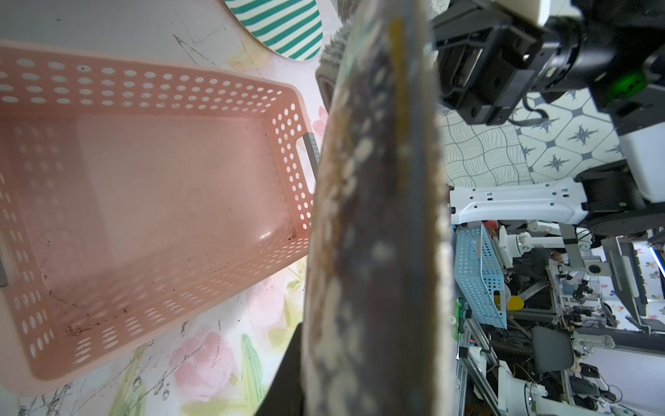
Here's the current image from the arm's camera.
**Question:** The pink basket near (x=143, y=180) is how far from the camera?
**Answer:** Roughly 253 millimetres.

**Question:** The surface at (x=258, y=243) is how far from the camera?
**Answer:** Roughly 327 millimetres.

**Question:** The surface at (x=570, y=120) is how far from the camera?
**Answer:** Roughly 545 millimetres.

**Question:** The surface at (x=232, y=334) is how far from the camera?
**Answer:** Roughly 287 millimetres.

